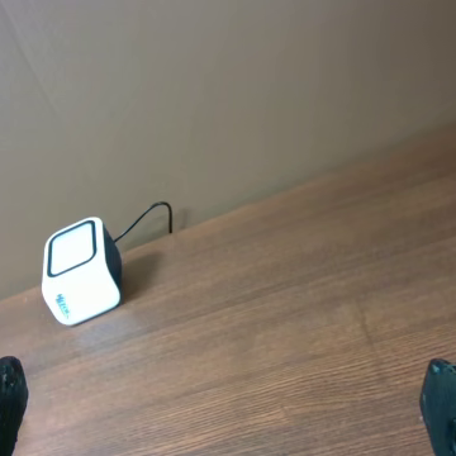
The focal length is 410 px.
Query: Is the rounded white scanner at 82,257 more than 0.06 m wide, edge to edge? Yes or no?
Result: Yes
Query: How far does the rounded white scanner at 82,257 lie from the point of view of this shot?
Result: Approximately 52.1 cm
